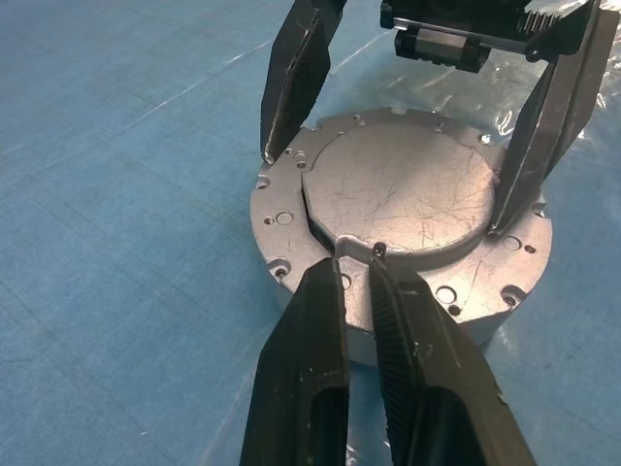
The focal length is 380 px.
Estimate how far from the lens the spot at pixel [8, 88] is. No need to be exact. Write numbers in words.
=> Twenty-six centimetres
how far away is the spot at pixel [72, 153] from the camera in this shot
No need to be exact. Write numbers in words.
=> Twenty-one centimetres
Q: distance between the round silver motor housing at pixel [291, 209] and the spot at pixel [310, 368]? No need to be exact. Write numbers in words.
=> Six centimetres
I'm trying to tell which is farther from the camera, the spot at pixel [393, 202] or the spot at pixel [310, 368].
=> The spot at pixel [393, 202]
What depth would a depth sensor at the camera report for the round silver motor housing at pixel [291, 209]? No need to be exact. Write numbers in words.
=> Twelve centimetres
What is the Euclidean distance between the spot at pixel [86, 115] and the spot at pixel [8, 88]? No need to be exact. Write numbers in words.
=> Eight centimetres
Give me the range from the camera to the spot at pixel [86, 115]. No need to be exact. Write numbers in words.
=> Twenty-three centimetres
